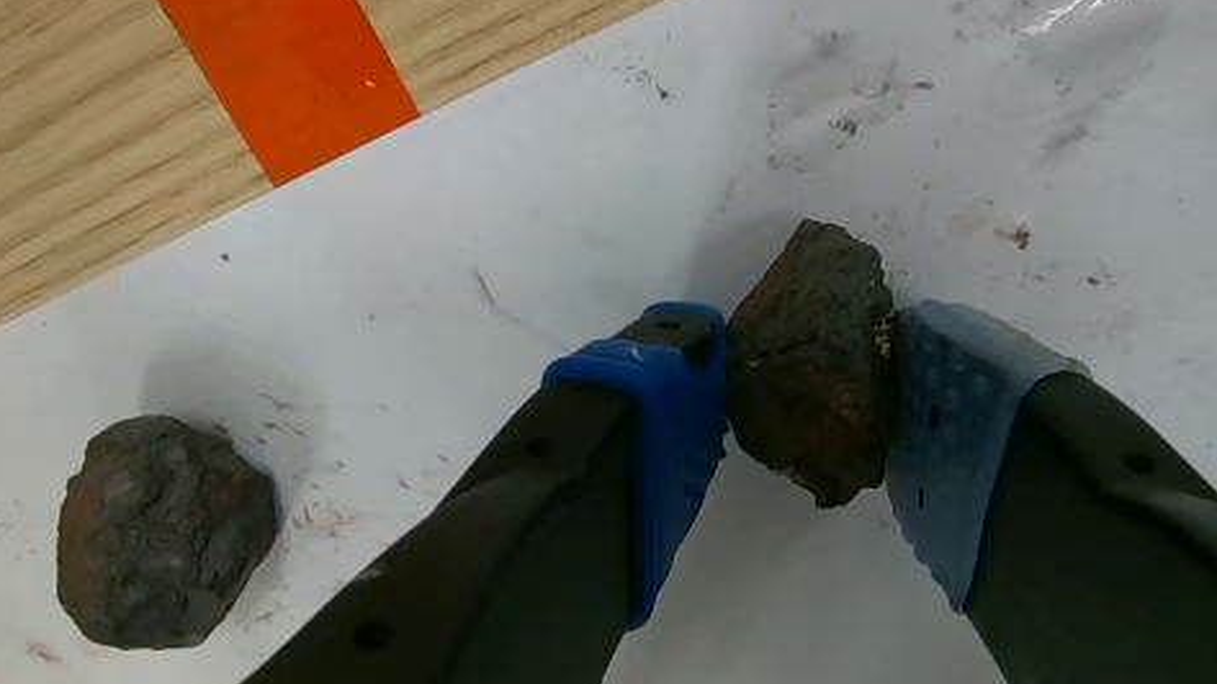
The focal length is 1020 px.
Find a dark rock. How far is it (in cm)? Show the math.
Position in the image: (165, 518)
Endpoints: (123, 645), (199, 429)
Size in pixels = √((199 - 123)² + (645 - 429)²) = 229 px
Actual size ≈ 2.6 cm
Depth = focal length · actual size / size in pixels = 1020 · 2.6 / 229 = 11.6 cm
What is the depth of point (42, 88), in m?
0.113
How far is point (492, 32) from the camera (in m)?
0.107
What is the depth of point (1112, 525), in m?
0.089
